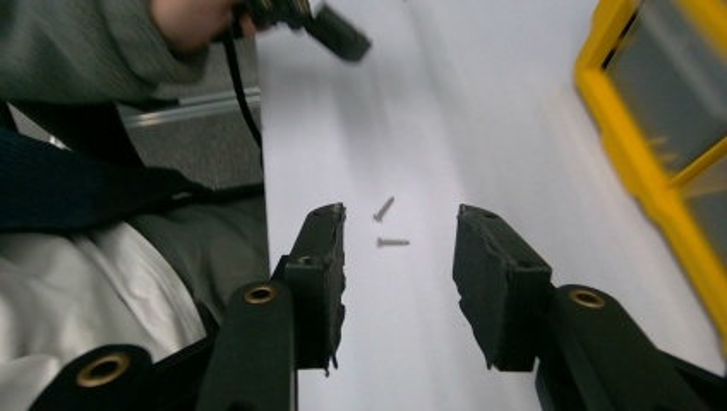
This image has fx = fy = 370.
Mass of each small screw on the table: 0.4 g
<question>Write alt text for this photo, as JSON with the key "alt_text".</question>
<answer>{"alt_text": "Open black gripper jaws above two small screws on a white table, with a yellow-framed container to the right and a person seated to the left."}</answer>
<question>How far is the surface at x=19, y=89 from the screws near x=391, y=242?</question>
<answer>12.5 inches</answer>
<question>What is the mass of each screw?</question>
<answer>Each screw has a mass of 0.4 g.</answer>
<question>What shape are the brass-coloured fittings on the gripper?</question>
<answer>They are round, like small rings.</answer>
<question>the screws near x=391, y=242 or the surface at x=318, y=216 nearer to camera</question>
<answer>the surface at x=318, y=216</answer>
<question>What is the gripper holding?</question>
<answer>Nothing; its jaws are open.</answer>
